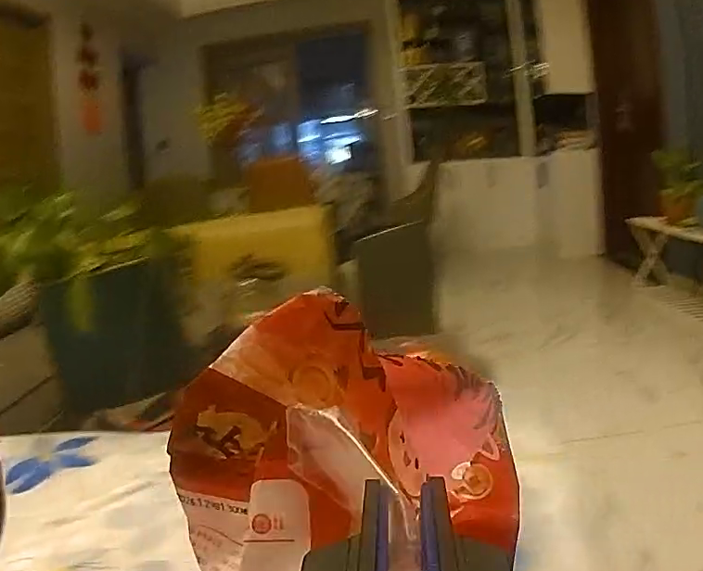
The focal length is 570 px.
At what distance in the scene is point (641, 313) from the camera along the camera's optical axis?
2.50 m

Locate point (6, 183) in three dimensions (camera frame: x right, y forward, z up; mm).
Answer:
(-1916, 2753, 624)

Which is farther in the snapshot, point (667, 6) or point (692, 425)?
point (667, 6)

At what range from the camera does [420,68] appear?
474.5cm

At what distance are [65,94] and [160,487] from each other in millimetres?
3770

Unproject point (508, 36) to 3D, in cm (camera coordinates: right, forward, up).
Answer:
(131.2, 457.9, 222.1)

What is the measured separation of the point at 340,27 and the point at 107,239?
4765 mm

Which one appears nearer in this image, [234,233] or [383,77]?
[234,233]

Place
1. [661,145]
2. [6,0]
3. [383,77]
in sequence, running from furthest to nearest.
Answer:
[383,77], [661,145], [6,0]

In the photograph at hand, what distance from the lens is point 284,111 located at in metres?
4.99

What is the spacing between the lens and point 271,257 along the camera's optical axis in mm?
2129

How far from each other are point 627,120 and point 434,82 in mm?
1798

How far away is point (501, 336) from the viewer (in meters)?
2.48

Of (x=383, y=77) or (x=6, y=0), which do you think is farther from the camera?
(x=383, y=77)

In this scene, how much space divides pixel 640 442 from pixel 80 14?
4.25 metres

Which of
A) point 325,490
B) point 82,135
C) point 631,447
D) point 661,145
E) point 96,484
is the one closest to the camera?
point 325,490

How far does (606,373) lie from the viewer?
6.200 ft

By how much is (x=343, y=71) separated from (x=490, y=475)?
5115 millimetres

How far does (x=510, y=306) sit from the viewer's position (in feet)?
9.64

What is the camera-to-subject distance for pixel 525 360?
2.13 meters

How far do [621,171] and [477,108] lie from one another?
1.49 metres

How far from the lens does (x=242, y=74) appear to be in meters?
4.95

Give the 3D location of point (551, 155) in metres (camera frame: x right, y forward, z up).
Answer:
(1.524, 4.210, 1.047)
